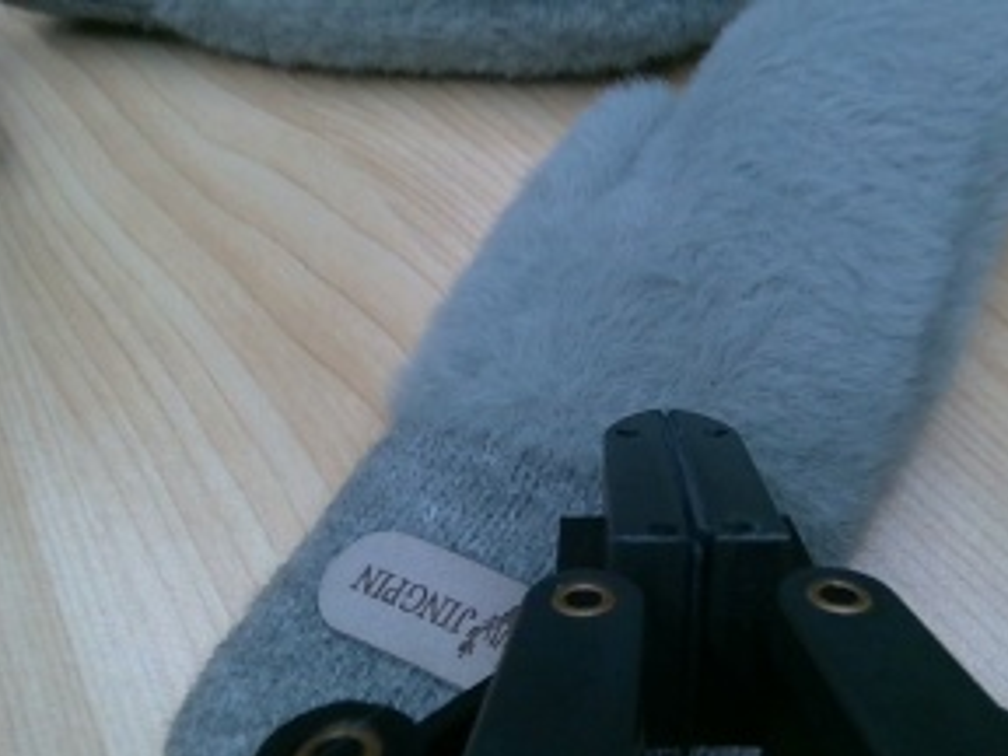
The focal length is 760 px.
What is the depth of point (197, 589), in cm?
14.4
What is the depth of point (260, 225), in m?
0.189
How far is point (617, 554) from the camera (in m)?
0.077
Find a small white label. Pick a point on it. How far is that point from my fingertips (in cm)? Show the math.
Where the fingertips would meet: at (660, 463), depth ≈ 11.2 cm
Small white label: at (421, 607), depth ≈ 10.5 cm
Forward = object depth − fingertip depth = 10.5 − 11.2 = -0.7 cm
Right of the fingertips ≈ -3.4 cm
Down from the fingertips ≈ 1.9 cm
Distance = √(forward² + right² + down²) = √((-0.7)² + (-3.4)² + 1.9²) = 4.0 cm
